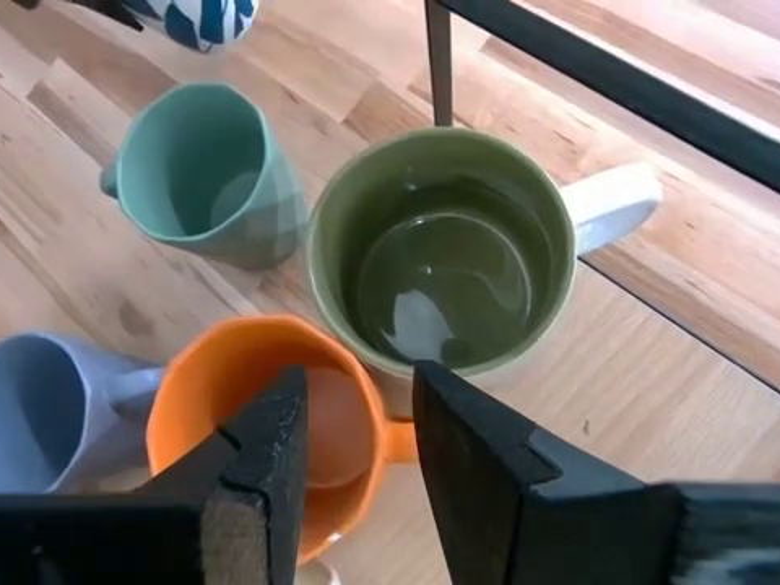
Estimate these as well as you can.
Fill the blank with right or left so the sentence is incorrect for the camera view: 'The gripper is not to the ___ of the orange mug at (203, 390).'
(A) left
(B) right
(B)

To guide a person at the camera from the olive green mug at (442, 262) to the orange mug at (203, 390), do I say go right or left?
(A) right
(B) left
(B)

